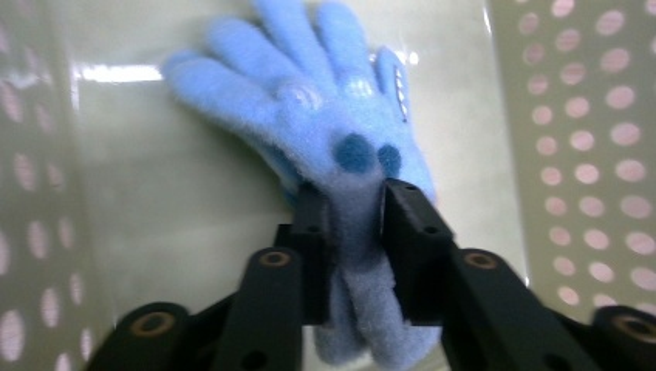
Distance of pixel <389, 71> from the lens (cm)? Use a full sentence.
The camera sees pixel <389, 71> at a depth of 13.0 cm.
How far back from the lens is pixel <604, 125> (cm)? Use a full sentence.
Relative to the camera, pixel <604, 125> sits at a depth of 14.1 cm.
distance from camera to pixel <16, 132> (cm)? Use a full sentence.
Pixel <16, 132> appears at a camera distance of 8.1 cm.
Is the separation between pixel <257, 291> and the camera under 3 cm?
no
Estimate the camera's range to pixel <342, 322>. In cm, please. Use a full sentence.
The range from the camera to pixel <342, 322> is 9.3 cm.
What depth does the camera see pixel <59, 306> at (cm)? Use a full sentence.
From the look of it, pixel <59, 306> is 9.1 cm from the camera.
